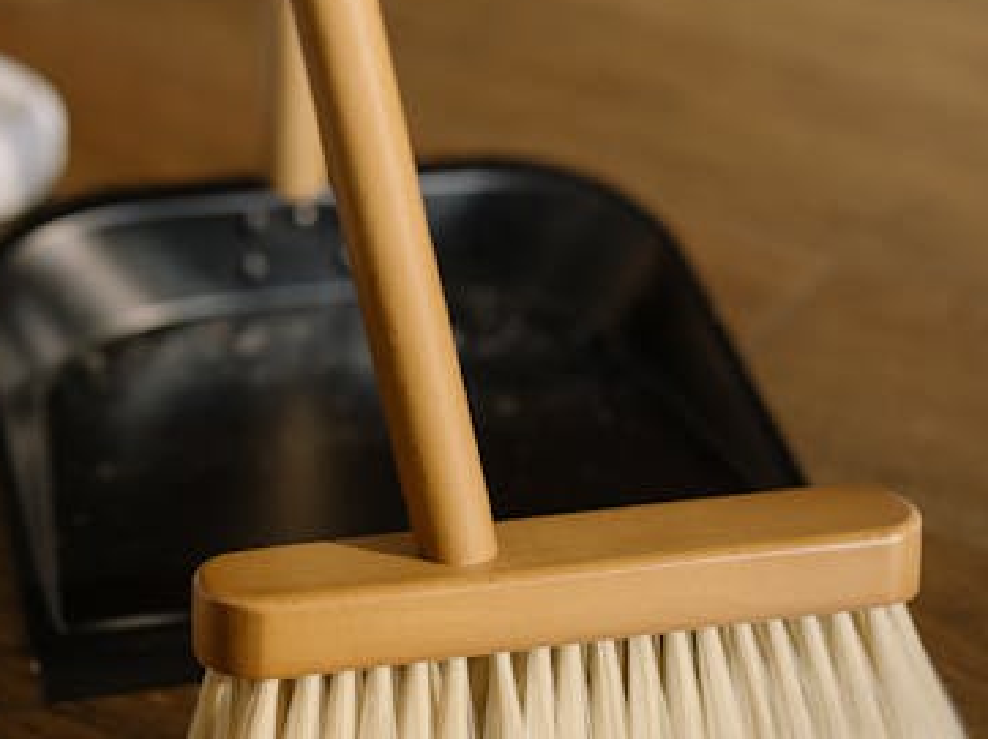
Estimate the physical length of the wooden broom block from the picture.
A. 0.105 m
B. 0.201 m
B
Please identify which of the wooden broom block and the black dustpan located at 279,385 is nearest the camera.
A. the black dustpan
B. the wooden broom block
B
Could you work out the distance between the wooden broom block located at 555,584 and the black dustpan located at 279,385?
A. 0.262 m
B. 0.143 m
A
